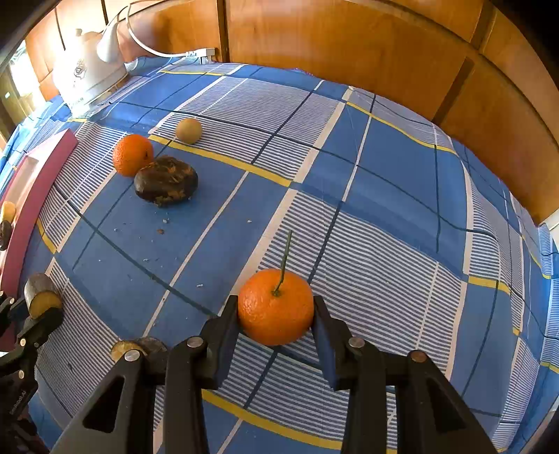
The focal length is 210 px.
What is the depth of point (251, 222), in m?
0.146
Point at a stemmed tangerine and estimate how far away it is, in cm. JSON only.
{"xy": [276, 306], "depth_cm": 9.3}
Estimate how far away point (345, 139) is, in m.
0.185
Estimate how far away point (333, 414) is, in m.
0.097
